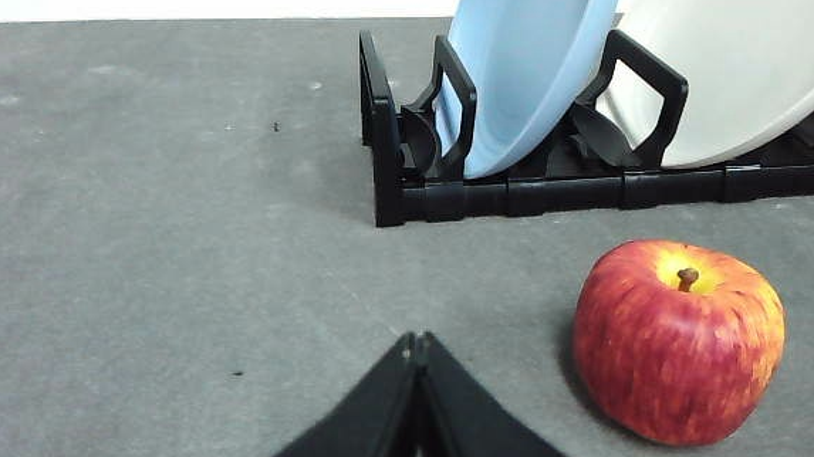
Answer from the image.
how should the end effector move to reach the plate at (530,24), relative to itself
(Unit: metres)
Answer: 0.071 metres right, 0.047 metres up and 0.307 metres forward
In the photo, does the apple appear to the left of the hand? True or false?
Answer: False
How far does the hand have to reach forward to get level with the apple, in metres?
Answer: Approx. 0.079 metres
